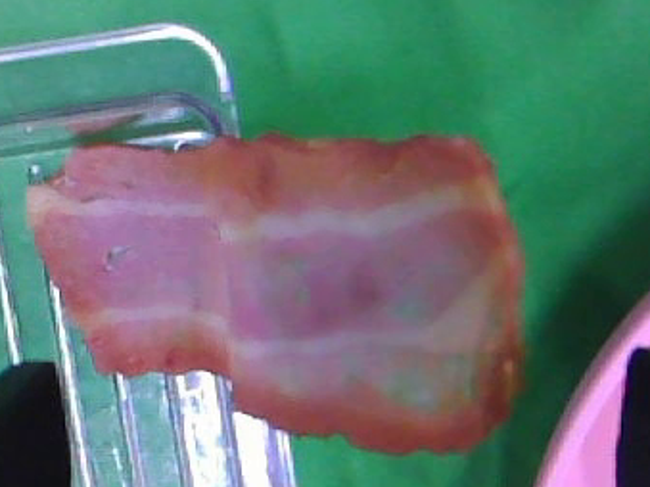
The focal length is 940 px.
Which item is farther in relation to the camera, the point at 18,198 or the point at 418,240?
the point at 18,198

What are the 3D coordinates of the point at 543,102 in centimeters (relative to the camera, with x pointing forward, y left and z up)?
(20.0, -4.7, 3.0)

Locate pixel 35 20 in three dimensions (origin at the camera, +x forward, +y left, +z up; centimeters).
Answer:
(20.2, 6.2, 4.8)

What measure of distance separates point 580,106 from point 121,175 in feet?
0.330

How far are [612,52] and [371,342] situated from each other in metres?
0.105

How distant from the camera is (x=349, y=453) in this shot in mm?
212

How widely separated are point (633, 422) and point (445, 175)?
38 millimetres

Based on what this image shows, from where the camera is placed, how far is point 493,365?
12.1 centimetres

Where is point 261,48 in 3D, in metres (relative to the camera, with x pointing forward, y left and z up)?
(0.201, 0.014, 0.042)

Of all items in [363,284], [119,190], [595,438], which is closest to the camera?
[363,284]

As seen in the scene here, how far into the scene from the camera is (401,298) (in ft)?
0.408

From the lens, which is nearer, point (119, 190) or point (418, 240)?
point (418, 240)

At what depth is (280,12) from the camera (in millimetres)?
200

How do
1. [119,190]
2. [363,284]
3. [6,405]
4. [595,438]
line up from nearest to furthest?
1. [6,405]
2. [363,284]
3. [119,190]
4. [595,438]

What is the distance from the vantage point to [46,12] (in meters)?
0.201

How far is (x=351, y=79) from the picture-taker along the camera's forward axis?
0.659ft

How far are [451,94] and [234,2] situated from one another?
0.166 ft

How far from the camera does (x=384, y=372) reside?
0.127 meters

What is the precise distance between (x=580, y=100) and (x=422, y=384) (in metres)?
0.099

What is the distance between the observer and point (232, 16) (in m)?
0.200

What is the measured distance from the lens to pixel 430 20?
19.9 centimetres

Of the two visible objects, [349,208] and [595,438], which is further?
[595,438]

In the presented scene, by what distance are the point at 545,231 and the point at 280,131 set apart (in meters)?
0.061
